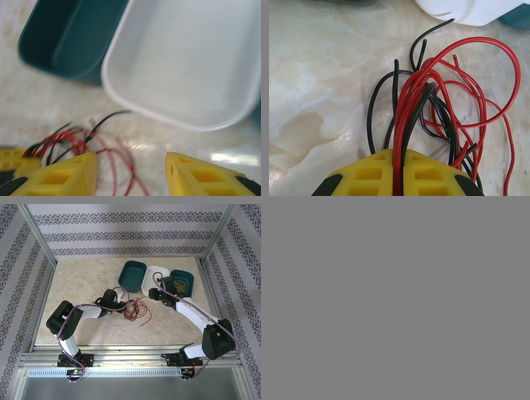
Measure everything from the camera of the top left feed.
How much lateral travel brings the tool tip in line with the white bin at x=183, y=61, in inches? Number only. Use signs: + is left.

-3.0

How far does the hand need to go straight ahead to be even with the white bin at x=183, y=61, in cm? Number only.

16.5

